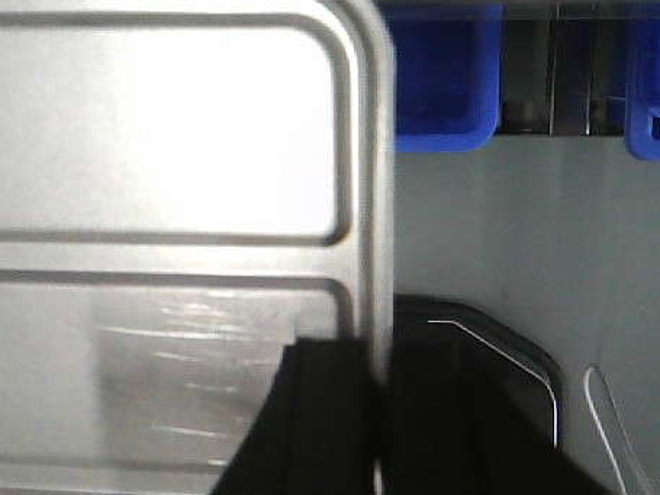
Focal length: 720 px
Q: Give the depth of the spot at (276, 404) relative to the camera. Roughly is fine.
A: approx. 10 cm
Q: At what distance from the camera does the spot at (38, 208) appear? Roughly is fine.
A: approx. 12 cm
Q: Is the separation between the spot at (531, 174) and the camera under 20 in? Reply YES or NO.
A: NO
